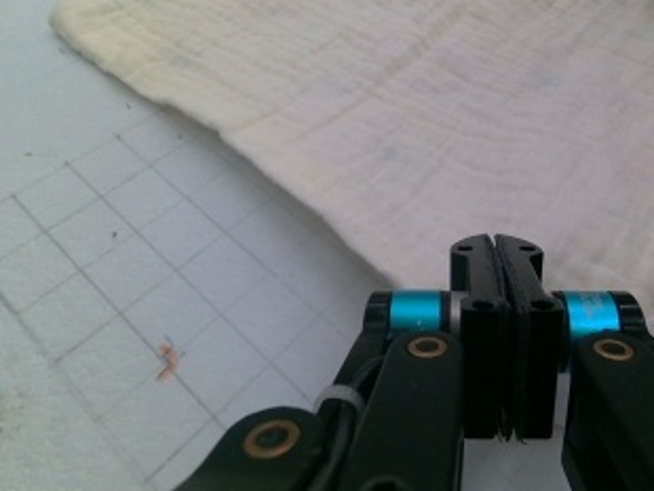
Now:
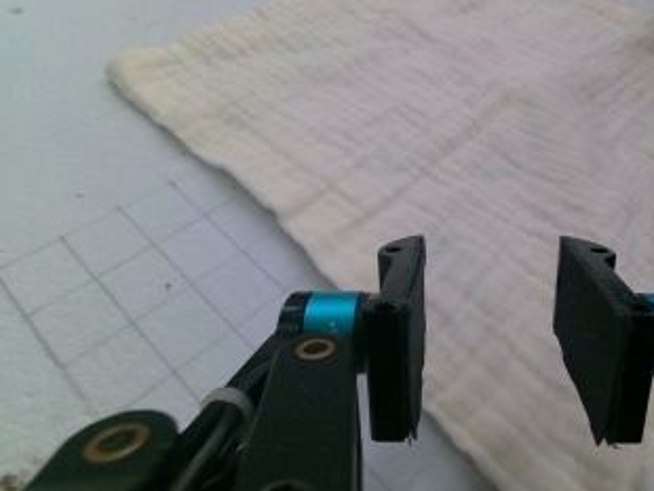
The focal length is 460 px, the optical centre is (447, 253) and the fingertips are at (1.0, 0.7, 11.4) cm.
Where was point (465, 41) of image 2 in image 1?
out of view
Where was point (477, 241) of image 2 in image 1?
[422, 149]
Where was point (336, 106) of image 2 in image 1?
[281, 37]
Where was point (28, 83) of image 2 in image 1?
out of view
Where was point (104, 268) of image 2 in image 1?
[53, 222]
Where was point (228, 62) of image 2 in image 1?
[171, 3]
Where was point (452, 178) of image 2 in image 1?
[398, 96]
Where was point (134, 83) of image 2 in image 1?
[78, 32]
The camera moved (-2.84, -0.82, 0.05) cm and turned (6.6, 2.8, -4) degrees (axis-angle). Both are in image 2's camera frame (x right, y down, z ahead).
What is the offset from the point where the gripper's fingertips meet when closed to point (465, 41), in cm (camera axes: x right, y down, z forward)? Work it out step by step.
In image 1: out of view, so can't triangulate
Depth ≈ 27.2 cm
Right of the camera = (x − centre x) × depth / focal length = (465 − 447) × 27.2 / 460 = 1.1 cm
Down from the camera = (y − centre y) × depth / focal length = (41 − 253) × 27.2 / 460 = -12.5 cm
Offset = (right, down, depth) − fingertips = (1.1, -12.5, 27.2) − (1.0, 0.7, 11.4) = (0.1, -13.2, 15.8) cm
Would the fingertips close on that exact spot? no
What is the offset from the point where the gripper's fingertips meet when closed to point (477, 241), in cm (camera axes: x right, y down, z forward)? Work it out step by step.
In image 1: (422, 149)
Lens distortion: small
With the camera's turn undone = (422, 149) rotated by (-6.6, -2.8, 4) degrees = (405, 201)
Shift in x = 405 − 477 = -72 px
Pixels from centre = 405 − 447 = -42 px
Depth = (focal length × move right − pixels from centre × move ahead) / shift = (460 × (-2.84) − (-42) × 0.05) / (-72) = (-1306.4 − (-2.1)) / (-72) = -1304.3 / (-72) = 18.1 cm
Right of the camera = (x − centre x) × depth / focal length = (477 − 447) × 18.1 / 460 = 1.2 cm
Down from the camera = (y − centre y) × depth / focal length = (241 − 253) × 18.1 / 460 = -0.5 cm
Offset = (right, down, depth) − fingertips = (1.2, -0.5, 18.1) − (1.0, 0.7, 11.4) = (0.2, -1.2, 6.7) cm
Would the fingertips close on that exact spot? no
